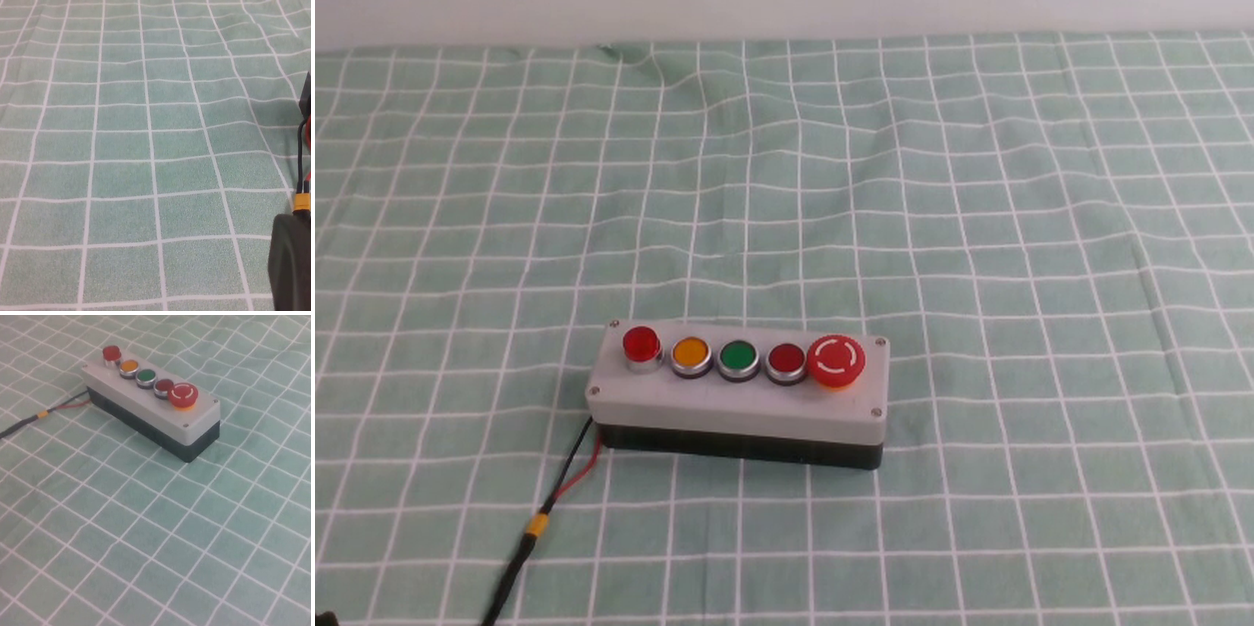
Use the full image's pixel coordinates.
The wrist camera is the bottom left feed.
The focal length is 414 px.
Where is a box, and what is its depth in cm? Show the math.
Position in the image: (150, 403)
Edges: (89, 359), (216, 439)
Apparent span = √((216 − 89)² + (439 − 359)²) = 150 px
Physical span ≈ 21.3 cm
Distance = focal length × physical span ÷ apparent span = 414 × 21.3 ÷ 150 = 58.8 cm
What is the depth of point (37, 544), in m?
0.491
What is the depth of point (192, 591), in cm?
45.2
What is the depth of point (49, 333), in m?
0.755
